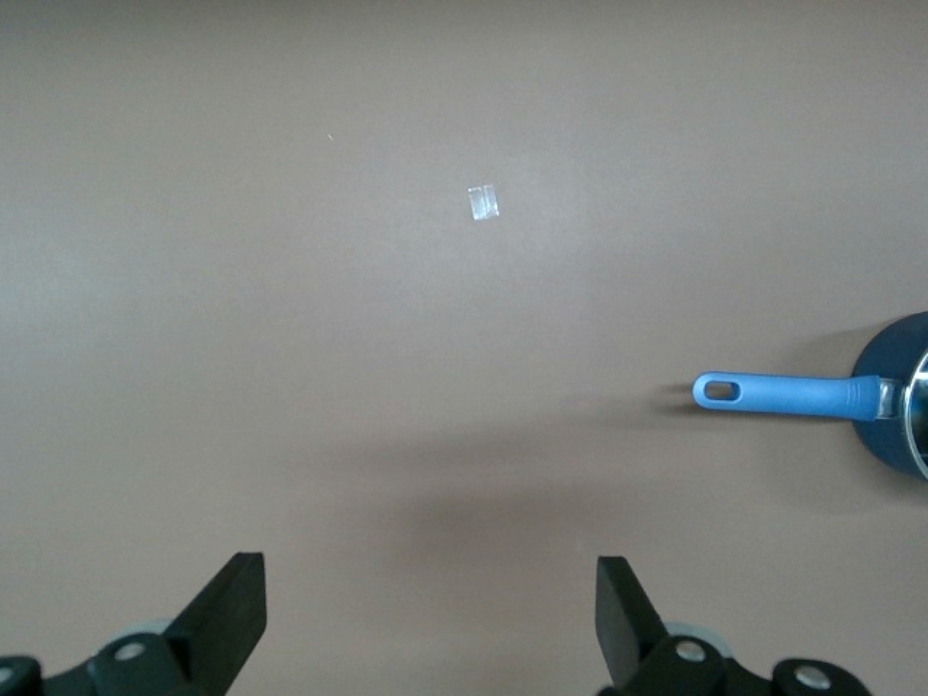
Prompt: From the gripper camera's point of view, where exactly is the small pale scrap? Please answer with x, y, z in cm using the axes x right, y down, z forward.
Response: (1.6, -13.6, 52.9)

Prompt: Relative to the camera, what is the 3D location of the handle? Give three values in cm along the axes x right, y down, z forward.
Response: (32.0, 3.7, 46.5)

